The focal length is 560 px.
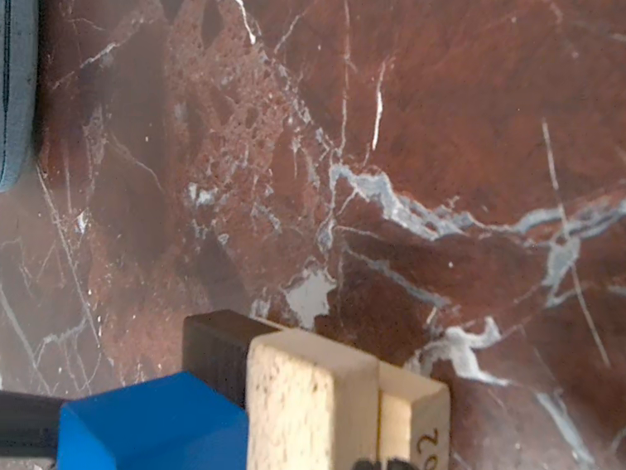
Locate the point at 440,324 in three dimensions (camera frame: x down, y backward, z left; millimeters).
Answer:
(19, -128, -30)

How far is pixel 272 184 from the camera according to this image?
174 mm

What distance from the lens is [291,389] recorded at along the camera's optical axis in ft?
0.401

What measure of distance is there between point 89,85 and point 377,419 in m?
0.230

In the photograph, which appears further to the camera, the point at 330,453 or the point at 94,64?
the point at 94,64

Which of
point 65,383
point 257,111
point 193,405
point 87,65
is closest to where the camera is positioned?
point 193,405

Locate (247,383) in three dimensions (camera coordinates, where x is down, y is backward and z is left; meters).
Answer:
(0.031, -0.135, 0.014)

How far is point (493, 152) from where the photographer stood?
0.114 metres

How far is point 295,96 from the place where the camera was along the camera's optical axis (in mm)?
163

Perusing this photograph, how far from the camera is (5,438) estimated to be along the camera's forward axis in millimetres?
147

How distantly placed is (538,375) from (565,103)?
5.1cm

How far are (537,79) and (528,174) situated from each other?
0.059 ft

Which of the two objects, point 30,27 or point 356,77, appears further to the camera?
point 30,27

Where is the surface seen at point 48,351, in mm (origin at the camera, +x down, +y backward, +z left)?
(57, -335, 142)

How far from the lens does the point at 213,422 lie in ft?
0.426

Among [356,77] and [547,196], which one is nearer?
[547,196]

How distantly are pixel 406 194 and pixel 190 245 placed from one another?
10.4 centimetres

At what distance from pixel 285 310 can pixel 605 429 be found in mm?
94

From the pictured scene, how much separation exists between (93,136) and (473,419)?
0.226m

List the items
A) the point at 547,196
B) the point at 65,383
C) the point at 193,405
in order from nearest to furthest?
1. the point at 547,196
2. the point at 193,405
3. the point at 65,383

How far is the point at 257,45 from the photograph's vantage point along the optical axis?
0.177 m

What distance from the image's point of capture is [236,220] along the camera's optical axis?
0.622ft

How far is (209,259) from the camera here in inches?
8.00
